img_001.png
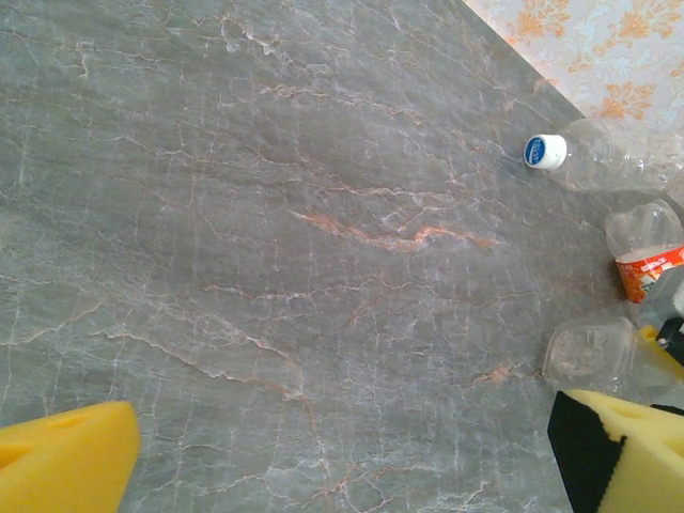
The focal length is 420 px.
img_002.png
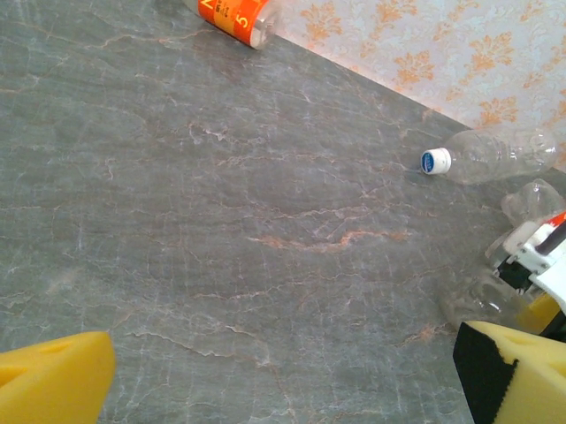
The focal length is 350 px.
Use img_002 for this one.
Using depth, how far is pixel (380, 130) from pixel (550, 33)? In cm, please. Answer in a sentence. They're about 22.3 cm apart.
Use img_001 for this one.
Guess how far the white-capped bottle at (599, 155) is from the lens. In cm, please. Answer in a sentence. I'd estimate 36.8 cm.
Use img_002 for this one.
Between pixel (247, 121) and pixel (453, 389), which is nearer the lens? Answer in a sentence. Pixel (453, 389) is closest.
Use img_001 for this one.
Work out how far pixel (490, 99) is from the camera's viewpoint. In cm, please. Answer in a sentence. The depth is 39.0 cm.
